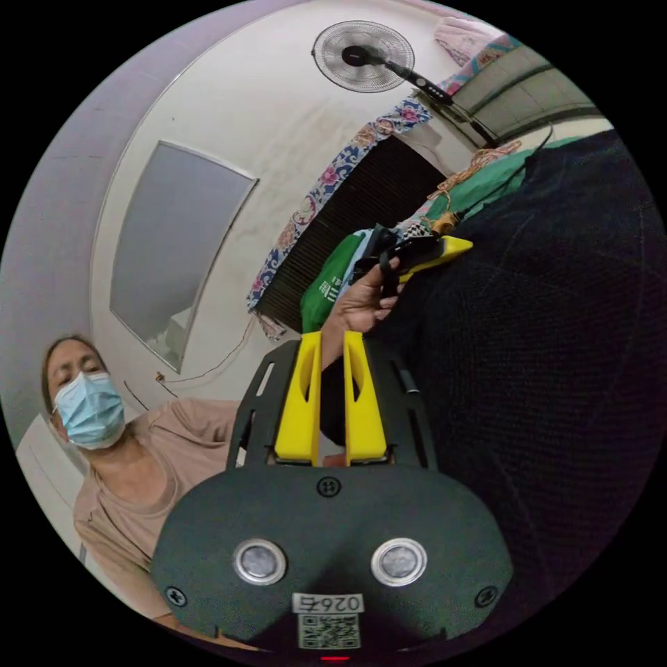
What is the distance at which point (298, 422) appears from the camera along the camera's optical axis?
6.9 cm

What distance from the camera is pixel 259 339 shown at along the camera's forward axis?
57.84 inches

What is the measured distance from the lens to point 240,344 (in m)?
1.518

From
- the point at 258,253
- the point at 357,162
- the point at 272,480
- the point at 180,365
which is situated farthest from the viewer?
the point at 180,365

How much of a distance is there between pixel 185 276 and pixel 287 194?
1049 mm

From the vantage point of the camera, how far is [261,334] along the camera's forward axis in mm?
1450

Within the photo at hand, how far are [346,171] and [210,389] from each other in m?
2.230

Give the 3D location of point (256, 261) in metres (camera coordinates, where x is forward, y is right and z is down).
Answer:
(1.218, -0.543, -0.526)

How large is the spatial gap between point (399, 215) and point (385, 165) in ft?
1.003

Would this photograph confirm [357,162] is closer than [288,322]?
Yes

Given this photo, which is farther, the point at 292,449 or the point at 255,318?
the point at 255,318

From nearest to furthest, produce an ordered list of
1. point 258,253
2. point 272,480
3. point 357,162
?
point 272,480 → point 357,162 → point 258,253

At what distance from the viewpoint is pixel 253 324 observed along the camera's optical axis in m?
1.419

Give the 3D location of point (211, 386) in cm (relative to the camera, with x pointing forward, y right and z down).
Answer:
(177.6, -130.6, 50.5)

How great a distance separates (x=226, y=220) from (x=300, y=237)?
1.995ft

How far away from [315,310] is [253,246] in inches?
35.87

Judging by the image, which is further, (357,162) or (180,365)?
(180,365)

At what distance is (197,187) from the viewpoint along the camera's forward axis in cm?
95.2

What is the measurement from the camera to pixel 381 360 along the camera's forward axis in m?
0.095

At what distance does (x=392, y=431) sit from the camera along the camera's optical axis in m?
0.065

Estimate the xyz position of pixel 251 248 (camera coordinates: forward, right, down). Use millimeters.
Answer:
(1180, -578, -613)

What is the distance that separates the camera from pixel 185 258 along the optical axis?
1.209 m

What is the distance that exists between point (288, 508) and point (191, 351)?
2.105 m
